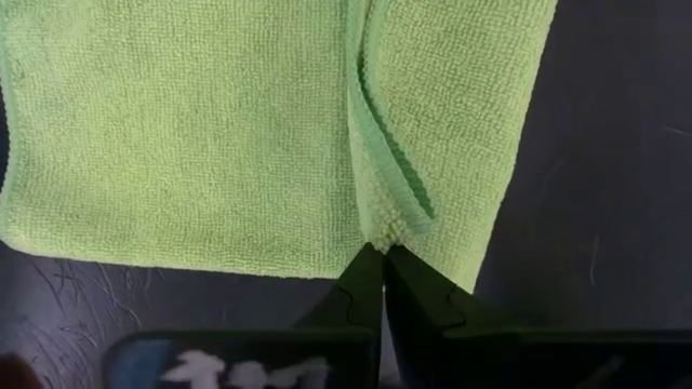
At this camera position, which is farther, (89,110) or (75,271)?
(75,271)

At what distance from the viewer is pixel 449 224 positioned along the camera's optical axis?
0.422 ft

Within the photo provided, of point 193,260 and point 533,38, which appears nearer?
point 533,38

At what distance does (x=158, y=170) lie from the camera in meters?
0.146

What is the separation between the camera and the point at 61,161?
0.148m

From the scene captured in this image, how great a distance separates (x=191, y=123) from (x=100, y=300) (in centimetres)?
11.3

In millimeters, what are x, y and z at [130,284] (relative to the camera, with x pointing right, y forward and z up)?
(-111, 177, -45)

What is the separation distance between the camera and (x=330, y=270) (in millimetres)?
140

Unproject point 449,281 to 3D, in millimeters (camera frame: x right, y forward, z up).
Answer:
(22, 76, -18)

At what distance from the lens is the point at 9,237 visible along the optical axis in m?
0.149

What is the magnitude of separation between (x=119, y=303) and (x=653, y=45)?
274 mm

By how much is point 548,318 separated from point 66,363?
25.4 centimetres

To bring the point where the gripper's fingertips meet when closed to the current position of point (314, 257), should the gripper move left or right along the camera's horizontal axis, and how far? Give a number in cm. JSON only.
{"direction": "left", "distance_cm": 2.4}

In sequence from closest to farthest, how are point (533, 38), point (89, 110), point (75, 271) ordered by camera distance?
point (533, 38), point (89, 110), point (75, 271)

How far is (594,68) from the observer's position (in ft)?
0.479

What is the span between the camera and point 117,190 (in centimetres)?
14.9

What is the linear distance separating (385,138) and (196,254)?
0.093m

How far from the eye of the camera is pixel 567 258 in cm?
16.3

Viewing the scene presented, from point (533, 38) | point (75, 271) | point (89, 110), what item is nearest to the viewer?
point (533, 38)

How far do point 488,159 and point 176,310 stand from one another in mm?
165

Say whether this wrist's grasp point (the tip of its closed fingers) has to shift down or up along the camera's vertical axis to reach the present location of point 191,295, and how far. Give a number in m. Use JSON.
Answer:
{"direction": "down", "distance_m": 0.032}

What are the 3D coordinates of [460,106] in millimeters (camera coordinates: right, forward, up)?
(41, 126, 32)

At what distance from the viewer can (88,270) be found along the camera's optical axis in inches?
6.97

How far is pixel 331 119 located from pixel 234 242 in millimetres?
65

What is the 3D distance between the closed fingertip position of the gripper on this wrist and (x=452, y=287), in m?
0.038

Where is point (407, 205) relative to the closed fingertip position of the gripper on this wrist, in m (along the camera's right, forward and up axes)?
(0.011, 0.015, 0.015)
